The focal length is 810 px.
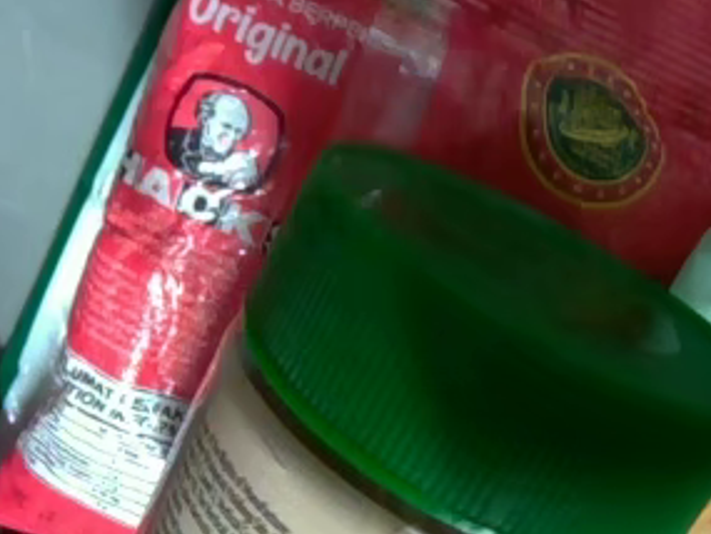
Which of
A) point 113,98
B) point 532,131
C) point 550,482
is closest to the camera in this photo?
point 550,482

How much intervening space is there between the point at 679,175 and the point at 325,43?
67mm

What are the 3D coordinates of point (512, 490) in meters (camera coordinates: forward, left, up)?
(0.090, -0.018, -0.026)

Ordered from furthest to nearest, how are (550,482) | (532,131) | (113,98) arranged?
(113,98) > (532,131) > (550,482)

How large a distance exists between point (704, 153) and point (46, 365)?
135 mm

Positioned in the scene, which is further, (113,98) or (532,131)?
(113,98)

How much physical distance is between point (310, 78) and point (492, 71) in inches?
1.22

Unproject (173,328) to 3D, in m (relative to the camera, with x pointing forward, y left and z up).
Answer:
(0.152, 0.033, -0.011)

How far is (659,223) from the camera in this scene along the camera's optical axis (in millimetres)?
144

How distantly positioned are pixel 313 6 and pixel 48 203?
0.242 feet

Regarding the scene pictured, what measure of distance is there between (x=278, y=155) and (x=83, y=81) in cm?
4.9

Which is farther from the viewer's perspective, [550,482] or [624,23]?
[624,23]

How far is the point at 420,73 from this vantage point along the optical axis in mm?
140

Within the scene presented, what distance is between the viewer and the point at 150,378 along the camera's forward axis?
0.155 metres

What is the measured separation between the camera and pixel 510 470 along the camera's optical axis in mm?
90

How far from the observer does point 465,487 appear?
0.298 ft

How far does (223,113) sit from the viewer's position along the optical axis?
14.3 centimetres

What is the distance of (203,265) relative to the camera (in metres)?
0.149

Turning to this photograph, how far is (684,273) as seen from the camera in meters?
0.141

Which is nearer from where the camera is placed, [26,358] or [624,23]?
[624,23]

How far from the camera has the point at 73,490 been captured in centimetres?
16.8

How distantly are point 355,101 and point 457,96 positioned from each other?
18 millimetres

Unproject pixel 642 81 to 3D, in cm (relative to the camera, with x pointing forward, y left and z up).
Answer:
(14.2, -5.1, 3.3)
